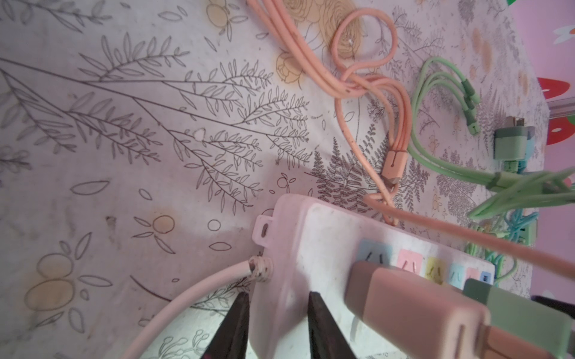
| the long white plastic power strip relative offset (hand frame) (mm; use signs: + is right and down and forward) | [18, -24, 15] |
